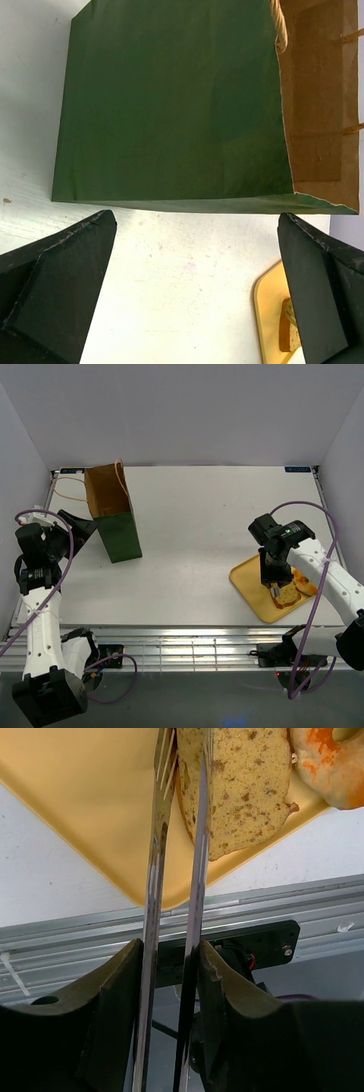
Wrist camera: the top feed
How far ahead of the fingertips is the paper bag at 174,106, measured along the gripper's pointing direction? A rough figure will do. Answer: Something like 3 in.
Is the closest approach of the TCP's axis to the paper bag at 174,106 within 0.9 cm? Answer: no
